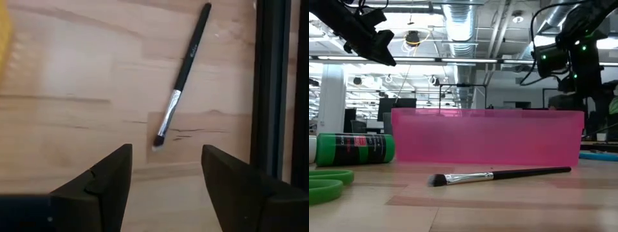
Prompt: Give me the range from the camera to the thin paintbrush at 180,83.
A: 18.1 centimetres B: 31.4 centimetres
Response: A

Prompt: How far does the camera sit from the point at 75,49?
A: 15.8 centimetres B: 30.1 centimetres
Response: A

Prompt: I'd like the distance from the camera to the point at 301,110.
A: 20.7 centimetres B: 31.0 centimetres
Response: A

Prompt: Estimate the camera's range to the point at 26,74.
A: 14.8 centimetres B: 53.1 centimetres C: 100.5 centimetres D: 28.1 centimetres
Response: A

Prompt: How far apart, point to point, are the point at 199,149 and the thin paintbrush at 180,83?
A: 12.6 centimetres B: 3.1 centimetres C: 25.3 centimetres D: 6.2 centimetres
Response: D

